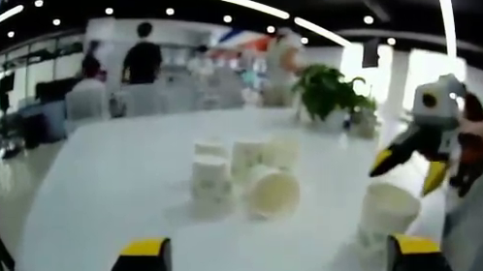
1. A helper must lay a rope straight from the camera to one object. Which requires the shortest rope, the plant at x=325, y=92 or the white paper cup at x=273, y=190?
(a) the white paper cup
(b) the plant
a
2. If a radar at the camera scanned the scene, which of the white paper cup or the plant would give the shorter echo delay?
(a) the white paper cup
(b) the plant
a
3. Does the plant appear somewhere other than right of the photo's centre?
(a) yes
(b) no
b
